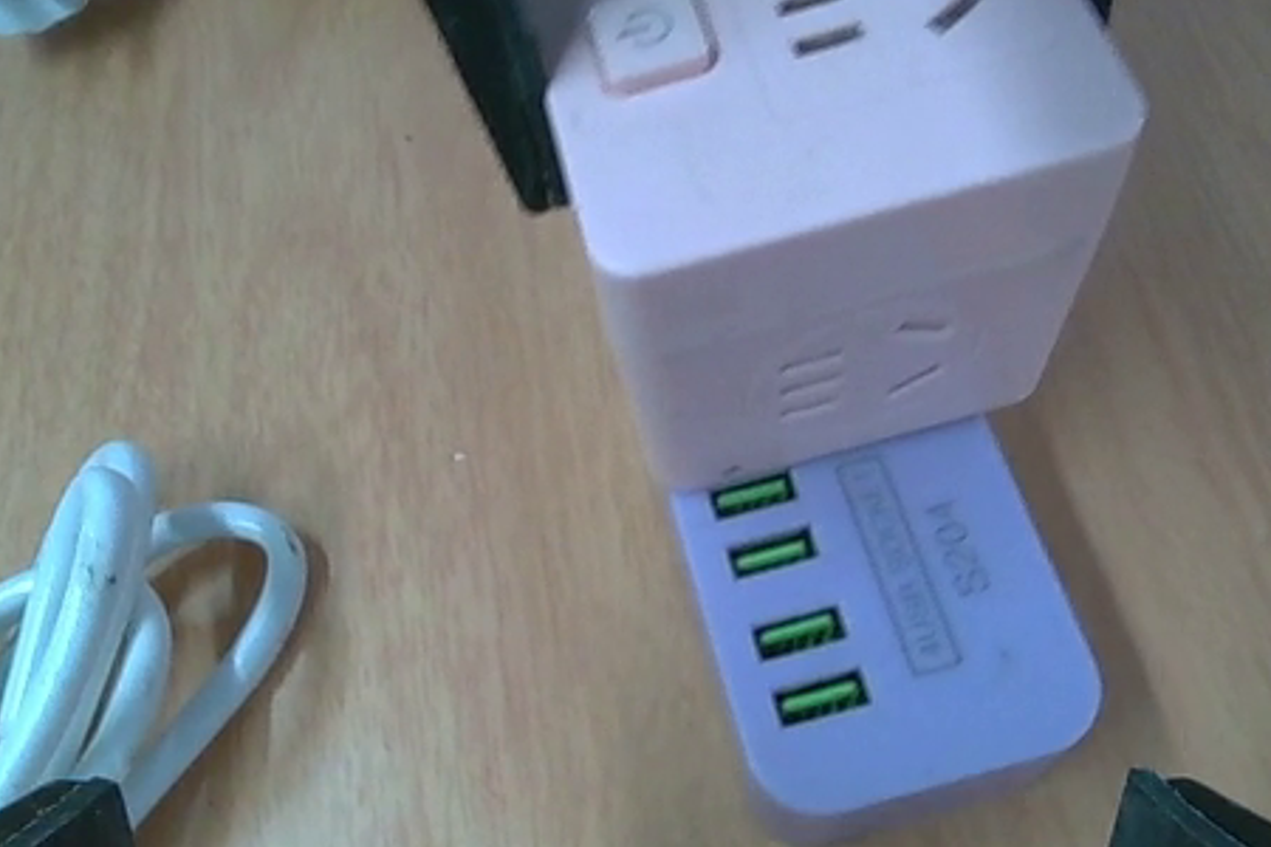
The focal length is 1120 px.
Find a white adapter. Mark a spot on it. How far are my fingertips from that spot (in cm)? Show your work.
Where the fingertips would meet: at (617, 842), depth ≈ 9.5 cm
White adapter: at (848, 111), depth ≈ 11.5 cm
Forward = object depth - fingertip depth = 11.5 - 9.5 = 2.0 cm
Right of the fingertips ≈ 2.4 cm
Down from the fingertips ≈ -6.9 cm
Total distance = √(forward² + right² + down²) = √(2.0² + 2.4² + (-6.9)²) = 7.6 cm
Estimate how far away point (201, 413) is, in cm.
21.5
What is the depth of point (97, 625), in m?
0.155
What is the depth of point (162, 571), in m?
0.201
